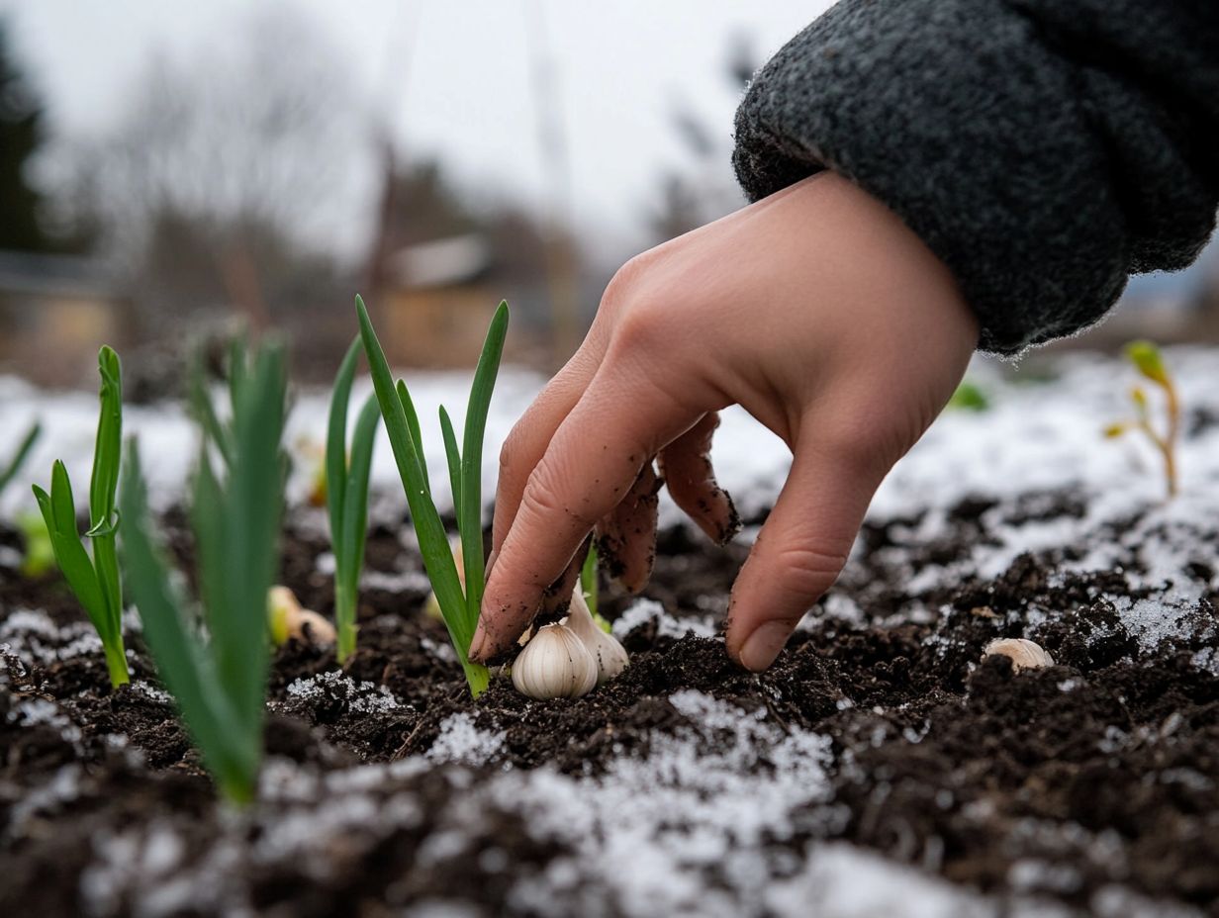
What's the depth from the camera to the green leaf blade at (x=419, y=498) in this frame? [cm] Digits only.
33.1
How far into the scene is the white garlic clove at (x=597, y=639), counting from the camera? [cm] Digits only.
34.0
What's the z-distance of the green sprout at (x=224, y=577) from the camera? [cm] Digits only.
23.4
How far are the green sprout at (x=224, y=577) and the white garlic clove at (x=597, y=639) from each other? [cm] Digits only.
12.7
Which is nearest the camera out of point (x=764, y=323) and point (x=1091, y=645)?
point (x=764, y=323)
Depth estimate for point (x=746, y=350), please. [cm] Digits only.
28.4
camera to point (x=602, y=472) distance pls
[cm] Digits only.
29.6
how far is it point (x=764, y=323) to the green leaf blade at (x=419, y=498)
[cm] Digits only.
10.4
